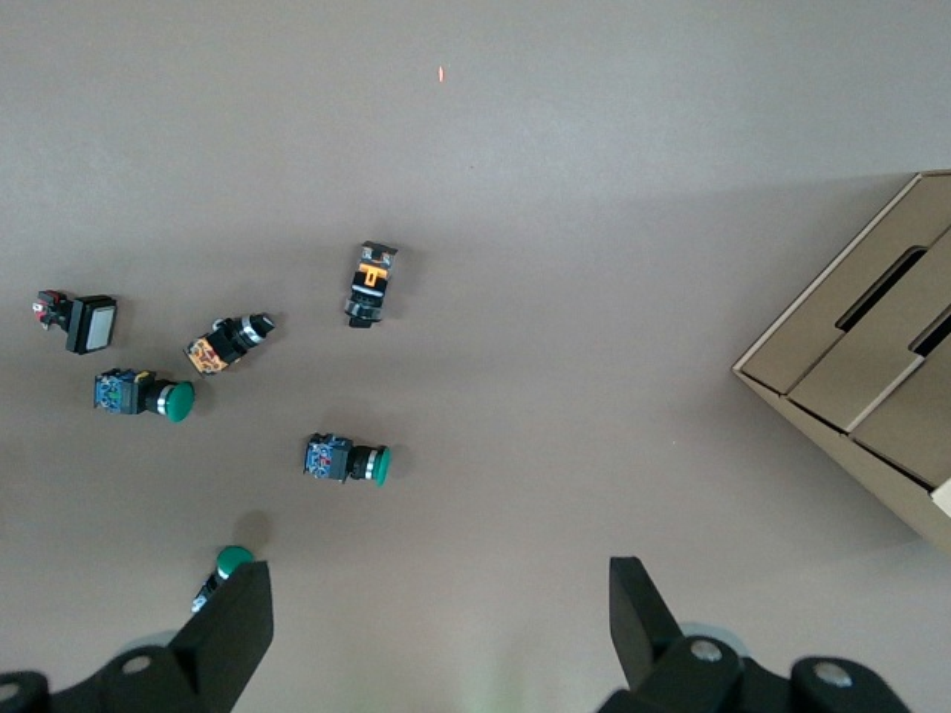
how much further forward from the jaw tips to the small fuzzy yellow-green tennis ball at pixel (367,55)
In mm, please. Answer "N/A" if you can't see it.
N/A

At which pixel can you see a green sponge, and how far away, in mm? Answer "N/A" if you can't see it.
N/A

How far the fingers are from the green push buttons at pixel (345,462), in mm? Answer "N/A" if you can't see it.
404 mm

